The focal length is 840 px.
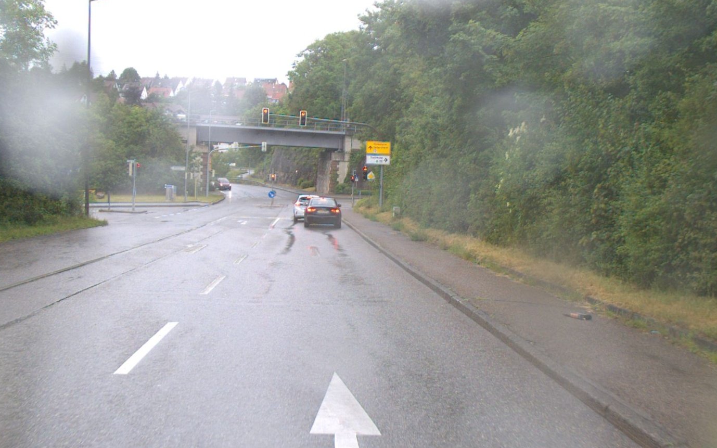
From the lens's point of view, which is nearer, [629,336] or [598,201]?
[629,336]

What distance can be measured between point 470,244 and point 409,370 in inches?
724

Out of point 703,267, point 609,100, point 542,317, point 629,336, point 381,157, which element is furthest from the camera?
point 381,157

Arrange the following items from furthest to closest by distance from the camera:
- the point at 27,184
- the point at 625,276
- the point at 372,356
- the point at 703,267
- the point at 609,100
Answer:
the point at 27,184 → the point at 609,100 → the point at 625,276 → the point at 703,267 → the point at 372,356

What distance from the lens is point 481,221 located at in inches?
1042

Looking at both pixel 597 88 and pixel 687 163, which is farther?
pixel 597 88

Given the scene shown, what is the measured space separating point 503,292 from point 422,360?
6051 mm

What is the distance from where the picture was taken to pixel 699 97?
12.8m

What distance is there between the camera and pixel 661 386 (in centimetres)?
694

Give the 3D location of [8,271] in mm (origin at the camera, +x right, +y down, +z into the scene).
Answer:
(-6604, 859, 15736)

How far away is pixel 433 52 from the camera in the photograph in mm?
31706

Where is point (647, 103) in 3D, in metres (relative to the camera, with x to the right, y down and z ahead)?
(5.41, -2.16, 15.83)

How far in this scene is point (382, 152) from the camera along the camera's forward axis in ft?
182

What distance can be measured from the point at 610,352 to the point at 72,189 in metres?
32.8

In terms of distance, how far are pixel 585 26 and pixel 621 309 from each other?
8847 mm

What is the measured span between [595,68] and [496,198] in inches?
249

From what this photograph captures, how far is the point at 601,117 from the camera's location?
55.5 feet

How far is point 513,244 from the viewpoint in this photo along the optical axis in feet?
75.1

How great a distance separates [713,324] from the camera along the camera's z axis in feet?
33.0

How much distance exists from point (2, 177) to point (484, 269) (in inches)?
685

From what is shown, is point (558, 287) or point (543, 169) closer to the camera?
point (558, 287)

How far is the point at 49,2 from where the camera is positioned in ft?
87.4

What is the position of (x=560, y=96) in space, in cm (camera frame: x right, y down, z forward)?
(483, -291, 2014)
